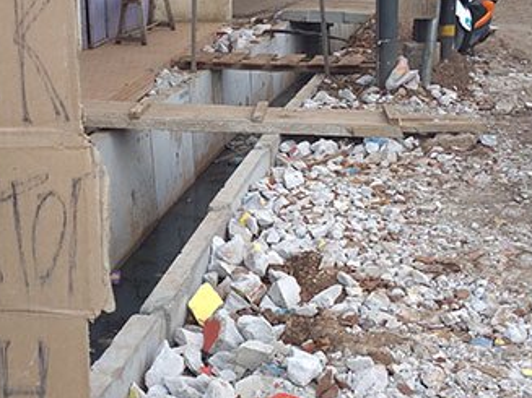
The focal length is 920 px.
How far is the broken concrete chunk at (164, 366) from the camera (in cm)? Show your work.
Edge pixels: (174, 348), (150, 389)
Physical size ~ 19.8 cm
Size in the image = sqrt((174 - 150)**2 + (389 - 348)**2) = 48 px
Depth = focal length * physical size / size in the image = 920 * 19.8 / 48 = 379.5 cm
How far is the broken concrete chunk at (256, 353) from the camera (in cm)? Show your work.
Edge pixels: (235, 353), (274, 353)
Physical size ~ 16.1 cm
Size in the image = 274 - 235 = 39 px
Depth = focal length * physical size / size in the image = 920 * 16.1 / 39 = 379.8 cm
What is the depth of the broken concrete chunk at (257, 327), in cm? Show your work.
Edge pixels: (237, 326), (277, 333)
Physical size ~ 17.5 cm
Size in the image = sqrt((277 - 237)**2 + (333 - 326)**2) = 41 px
Depth = focal length * physical size / size in the image = 920 * 17.5 / 41 = 392.7 cm
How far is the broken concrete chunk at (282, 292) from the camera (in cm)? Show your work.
Edge pixels: (286, 275), (286, 309)
Physical size ~ 15.9 cm
Size in the image = 309 - 275 = 34 px
Depth = focal length * physical size / size in the image = 920 * 15.9 / 34 = 430.2 cm
